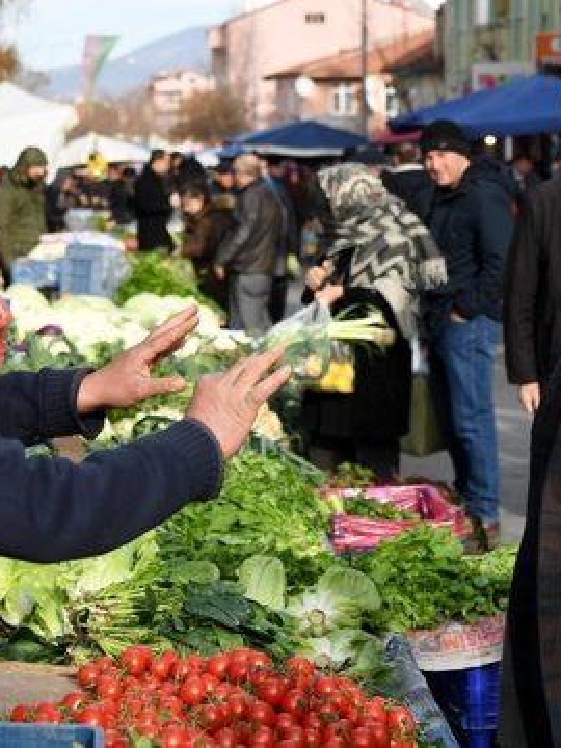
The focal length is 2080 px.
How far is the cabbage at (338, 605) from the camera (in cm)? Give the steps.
Edge pixels: (298, 631), (369, 577)
Actual size ≈ 26.6 cm
Size in pixels = √((369 − 298)² + (631 − 577)²) = 89 px
Distance from the camera = focal length × actual size / size in pixels = 2080 × 26.6 / 89 = 621.7 cm
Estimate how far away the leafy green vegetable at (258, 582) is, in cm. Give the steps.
Edge pixels: (266, 554), (267, 608)
Actual size ≈ 16.1 cm
Size in pixels = √((267 − 266)² + (608 − 554)²) = 54 px
Distance from the camera = focal length × actual size / size in pixels = 2080 × 16.1 / 54 = 620.1 cm
